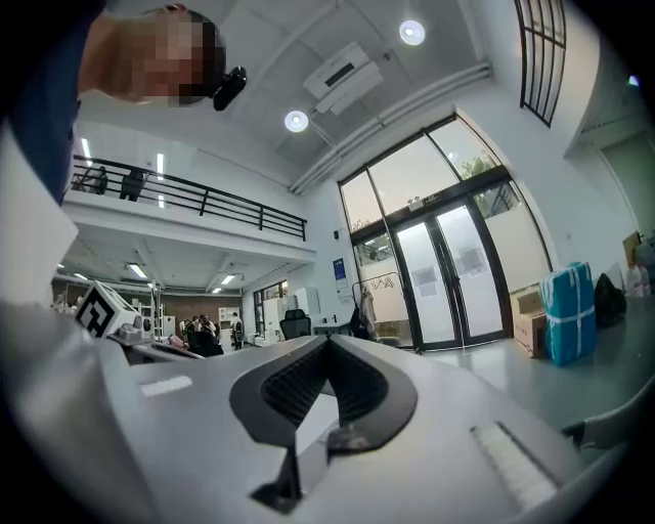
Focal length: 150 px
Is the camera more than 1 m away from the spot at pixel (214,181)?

Yes.

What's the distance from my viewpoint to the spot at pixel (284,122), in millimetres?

3024 mm.

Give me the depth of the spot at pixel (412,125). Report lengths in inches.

96.7 in.

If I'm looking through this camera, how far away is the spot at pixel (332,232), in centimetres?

362.3 cm.

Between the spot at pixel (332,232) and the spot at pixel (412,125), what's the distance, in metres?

3.071 m.

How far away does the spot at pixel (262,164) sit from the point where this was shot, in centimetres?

368.4 cm.

